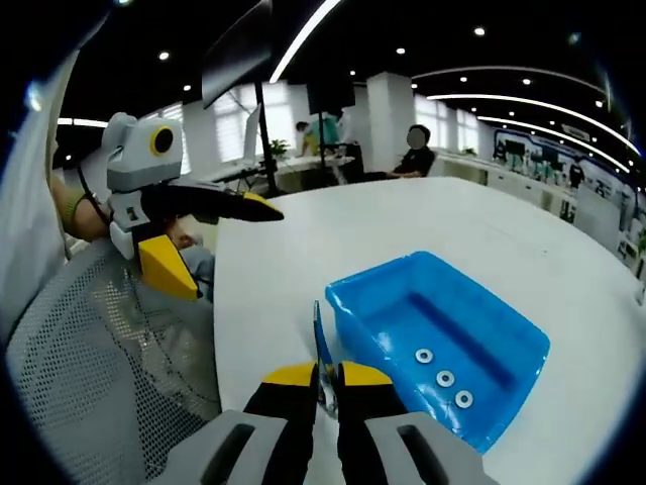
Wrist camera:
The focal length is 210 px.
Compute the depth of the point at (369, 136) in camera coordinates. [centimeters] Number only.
396.4
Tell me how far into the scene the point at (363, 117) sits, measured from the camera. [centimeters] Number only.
378.8
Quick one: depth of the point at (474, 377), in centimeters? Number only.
12.6
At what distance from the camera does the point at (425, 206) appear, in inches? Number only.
20.1
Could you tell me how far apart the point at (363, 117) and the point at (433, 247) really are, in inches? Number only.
181.2
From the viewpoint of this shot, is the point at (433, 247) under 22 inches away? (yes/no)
yes
